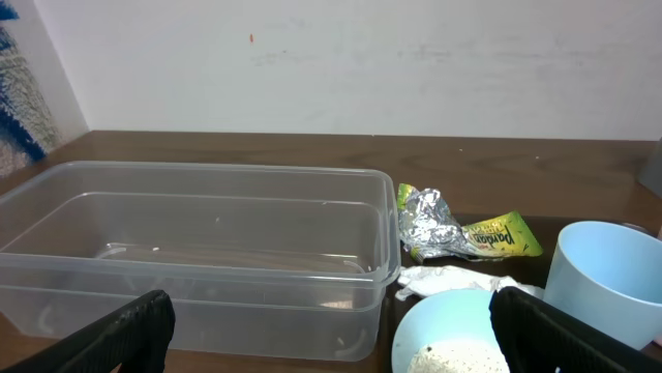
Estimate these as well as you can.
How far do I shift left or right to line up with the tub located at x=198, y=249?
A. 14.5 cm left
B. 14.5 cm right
A
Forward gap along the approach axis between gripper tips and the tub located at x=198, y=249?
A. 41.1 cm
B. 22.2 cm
B
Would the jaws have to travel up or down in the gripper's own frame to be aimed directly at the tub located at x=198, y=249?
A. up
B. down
B
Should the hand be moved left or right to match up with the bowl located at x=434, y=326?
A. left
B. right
B
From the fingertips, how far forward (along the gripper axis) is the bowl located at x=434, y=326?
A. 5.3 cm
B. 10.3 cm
B
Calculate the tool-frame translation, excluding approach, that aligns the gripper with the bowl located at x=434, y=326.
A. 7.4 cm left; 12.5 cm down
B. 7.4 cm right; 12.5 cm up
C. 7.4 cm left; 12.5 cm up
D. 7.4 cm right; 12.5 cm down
D
